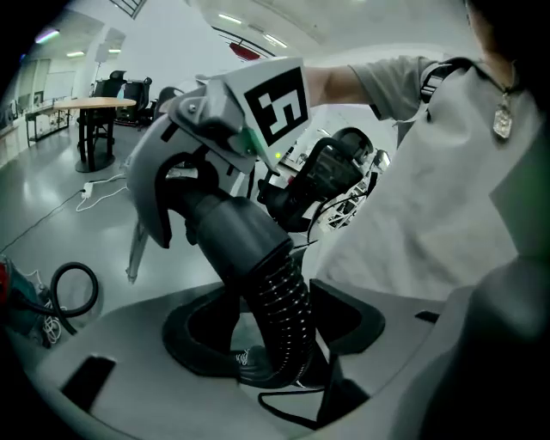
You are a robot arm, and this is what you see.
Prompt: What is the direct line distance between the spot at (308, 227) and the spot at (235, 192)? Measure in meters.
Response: 0.722 meters

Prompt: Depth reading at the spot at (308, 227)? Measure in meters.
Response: 1.017 meters

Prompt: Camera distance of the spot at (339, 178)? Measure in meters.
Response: 0.774 meters

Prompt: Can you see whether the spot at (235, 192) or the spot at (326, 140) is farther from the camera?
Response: the spot at (235, 192)

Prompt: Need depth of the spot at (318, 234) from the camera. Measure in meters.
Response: 2.175 meters

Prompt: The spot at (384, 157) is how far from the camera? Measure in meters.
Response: 1.584 meters

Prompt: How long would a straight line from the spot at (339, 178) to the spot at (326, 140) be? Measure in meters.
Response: 0.274 meters

